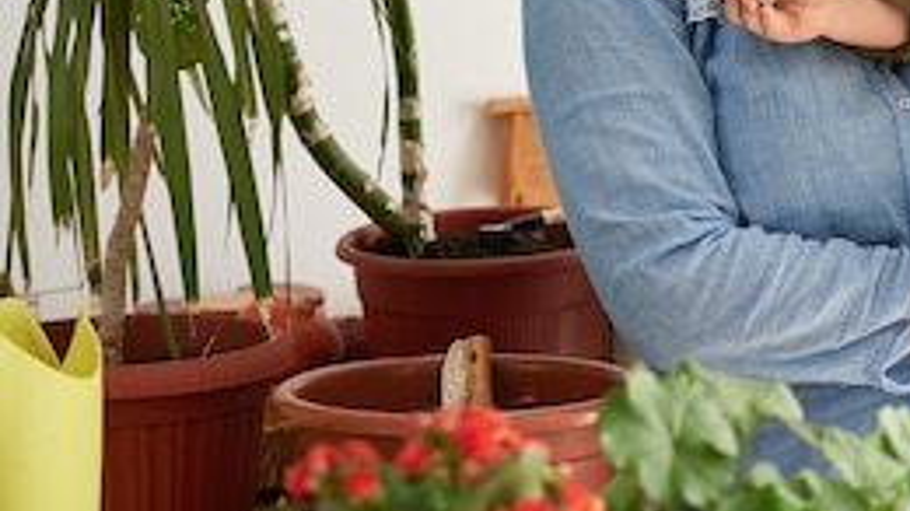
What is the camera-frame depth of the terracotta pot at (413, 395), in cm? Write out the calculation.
Edge pixels: (270, 406), (598, 424)
True size across the view: about 21.1 cm
Apparent size = sqrt((598 - 270)^2 + (424 - 406)^2) = 328 px
Focal length: about 2950 px
Distance = focal length * true size / apparent size = 2950 * 21.1 / 328 = 189.8 cm
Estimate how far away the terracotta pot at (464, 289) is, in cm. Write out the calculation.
Edge pixels: (354, 283), (593, 286)
True size across the view: about 17.7 cm
Apparent size = sqrt((593 - 354)^2 + (286 - 283)^2) = 239 px
Distance = focal length * true size / apparent size = 2950 * 17.7 / 239 = 218.5 cm
